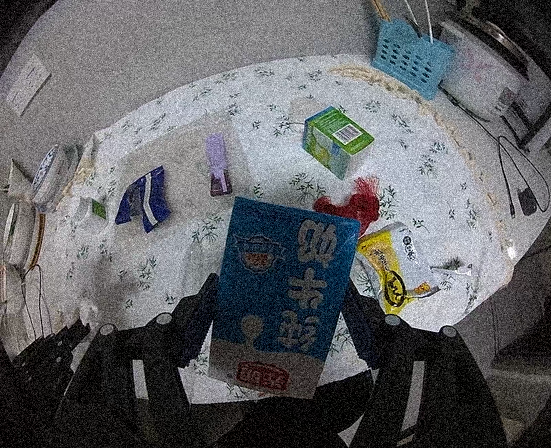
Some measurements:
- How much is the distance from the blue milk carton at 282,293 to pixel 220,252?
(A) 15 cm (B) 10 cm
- A
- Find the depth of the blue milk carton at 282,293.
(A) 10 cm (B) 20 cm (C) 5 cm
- A
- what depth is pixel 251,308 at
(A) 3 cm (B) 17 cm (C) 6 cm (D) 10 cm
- D
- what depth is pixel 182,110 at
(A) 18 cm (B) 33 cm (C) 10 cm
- B
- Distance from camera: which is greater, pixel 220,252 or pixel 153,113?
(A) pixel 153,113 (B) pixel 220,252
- A
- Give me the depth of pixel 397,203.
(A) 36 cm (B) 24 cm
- B
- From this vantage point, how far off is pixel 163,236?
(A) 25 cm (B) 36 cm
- A
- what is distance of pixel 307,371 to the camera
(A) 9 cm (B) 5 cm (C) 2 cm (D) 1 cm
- A
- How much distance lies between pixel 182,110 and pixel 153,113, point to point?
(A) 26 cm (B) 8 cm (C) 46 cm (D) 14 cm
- B
